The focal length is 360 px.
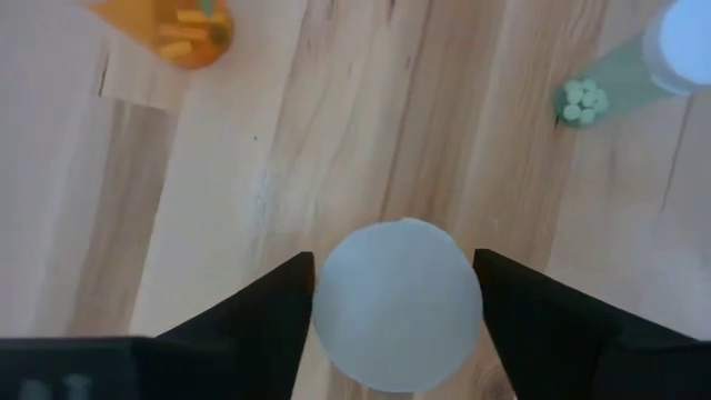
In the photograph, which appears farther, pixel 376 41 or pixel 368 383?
pixel 376 41

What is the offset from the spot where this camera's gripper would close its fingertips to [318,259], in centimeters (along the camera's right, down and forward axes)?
(-2.9, 0.6, 5.4)

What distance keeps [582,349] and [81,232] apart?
19.8 cm

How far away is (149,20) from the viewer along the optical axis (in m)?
0.126

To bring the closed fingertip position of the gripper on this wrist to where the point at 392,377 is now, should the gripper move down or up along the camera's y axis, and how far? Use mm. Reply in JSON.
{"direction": "down", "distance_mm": 26}

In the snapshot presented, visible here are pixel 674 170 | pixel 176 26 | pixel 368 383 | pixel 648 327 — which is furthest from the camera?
pixel 674 170

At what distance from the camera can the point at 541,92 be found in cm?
16.2

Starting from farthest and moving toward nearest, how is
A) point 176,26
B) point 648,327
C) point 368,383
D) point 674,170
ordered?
point 674,170 → point 176,26 → point 368,383 → point 648,327

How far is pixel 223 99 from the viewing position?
165mm

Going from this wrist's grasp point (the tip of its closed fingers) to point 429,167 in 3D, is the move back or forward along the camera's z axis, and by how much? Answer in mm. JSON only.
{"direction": "forward", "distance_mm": 53}

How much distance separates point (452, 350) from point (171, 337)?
0.067 meters

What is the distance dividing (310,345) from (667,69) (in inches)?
6.42

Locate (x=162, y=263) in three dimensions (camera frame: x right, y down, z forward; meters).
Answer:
(-0.091, 0.028, 0.165)

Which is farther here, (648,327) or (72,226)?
(72,226)

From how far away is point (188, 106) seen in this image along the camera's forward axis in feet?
0.541

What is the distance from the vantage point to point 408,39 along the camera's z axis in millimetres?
163

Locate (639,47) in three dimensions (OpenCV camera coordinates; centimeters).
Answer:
(8.5, -4.8, 10.8)

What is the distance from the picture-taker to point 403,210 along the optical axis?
163mm

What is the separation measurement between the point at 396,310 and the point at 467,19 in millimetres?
137

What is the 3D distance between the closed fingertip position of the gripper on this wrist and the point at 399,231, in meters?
0.018

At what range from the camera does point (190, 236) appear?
165mm

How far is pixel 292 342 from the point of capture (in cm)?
8.4

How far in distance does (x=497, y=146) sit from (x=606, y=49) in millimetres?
66

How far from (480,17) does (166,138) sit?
0.154m

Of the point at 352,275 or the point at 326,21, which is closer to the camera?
the point at 352,275

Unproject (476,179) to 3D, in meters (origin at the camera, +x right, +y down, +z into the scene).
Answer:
(0.053, -0.011, 0.162)

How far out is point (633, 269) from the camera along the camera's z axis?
0.161 m
